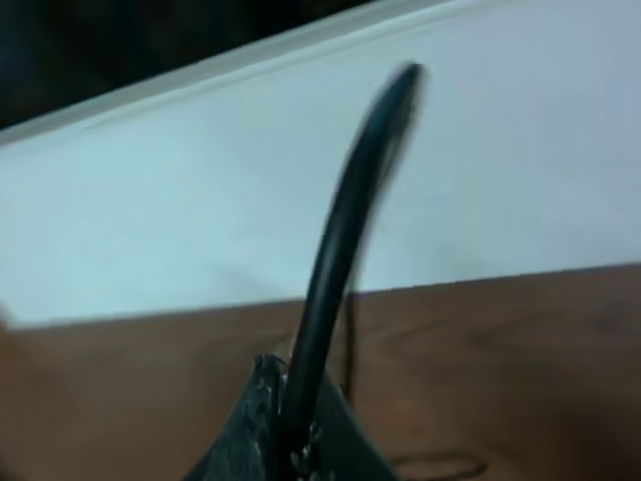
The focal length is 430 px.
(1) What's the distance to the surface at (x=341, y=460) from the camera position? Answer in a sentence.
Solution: Seen from the camera, the surface at (x=341, y=460) lies at a depth of 6.1 cm.
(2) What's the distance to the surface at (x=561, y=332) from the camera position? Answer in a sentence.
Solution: Seen from the camera, the surface at (x=561, y=332) lies at a depth of 53.4 cm.
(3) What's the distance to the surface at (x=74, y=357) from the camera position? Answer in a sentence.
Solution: Seen from the camera, the surface at (x=74, y=357) lies at a depth of 75.4 cm.
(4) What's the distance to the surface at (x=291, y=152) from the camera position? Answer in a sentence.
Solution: Seen from the camera, the surface at (x=291, y=152) lies at a depth of 53.6 cm.
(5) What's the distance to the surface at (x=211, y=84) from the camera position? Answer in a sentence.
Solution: Seen from the camera, the surface at (x=211, y=84) lies at a depth of 49.5 cm.
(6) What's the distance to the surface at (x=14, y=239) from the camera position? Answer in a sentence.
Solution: Seen from the camera, the surface at (x=14, y=239) lies at a depth of 70.6 cm.
